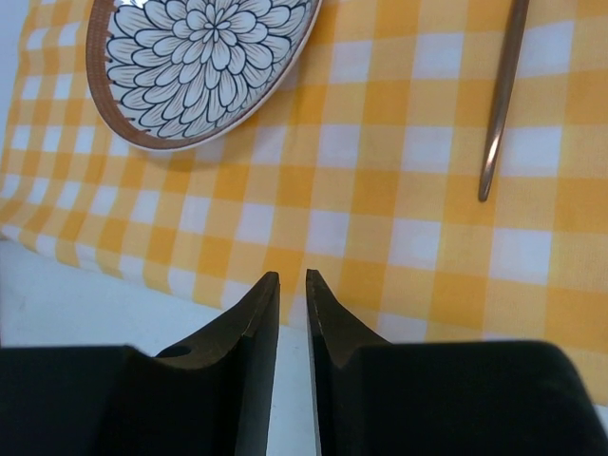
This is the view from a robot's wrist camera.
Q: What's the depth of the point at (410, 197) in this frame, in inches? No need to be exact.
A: 8 in
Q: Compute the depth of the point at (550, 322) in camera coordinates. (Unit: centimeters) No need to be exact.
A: 17 cm
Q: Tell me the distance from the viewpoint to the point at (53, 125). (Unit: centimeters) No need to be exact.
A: 36 cm
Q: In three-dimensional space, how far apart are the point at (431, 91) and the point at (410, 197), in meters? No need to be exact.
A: 0.06 m
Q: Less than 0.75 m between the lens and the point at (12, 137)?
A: yes
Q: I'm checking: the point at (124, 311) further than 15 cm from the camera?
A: yes
